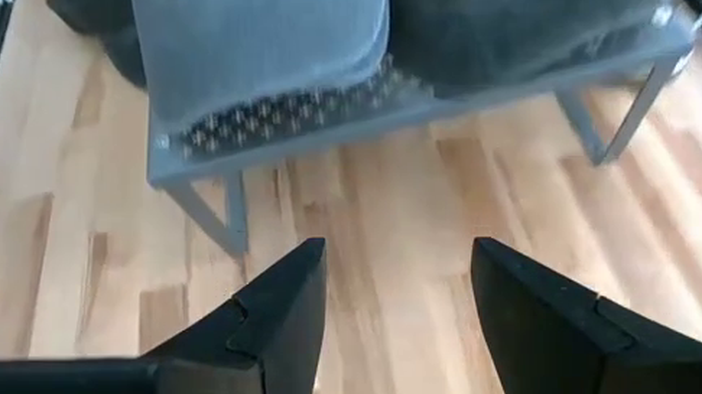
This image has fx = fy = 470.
Is point (514, 12) or point (610, 201) the nearer one?
Answer: Point (514, 12).
Depth to point (127, 146), please.
Answer: ~45.5cm.
what depth is point (165, 142) at
Answer: ~27.1cm.
I'd like to know which is nearer the camera: point (526, 306) or point (689, 9).
Answer: Point (526, 306).
At what distance from the camera does point (504, 149) appear?
Answer: ~39.4cm.
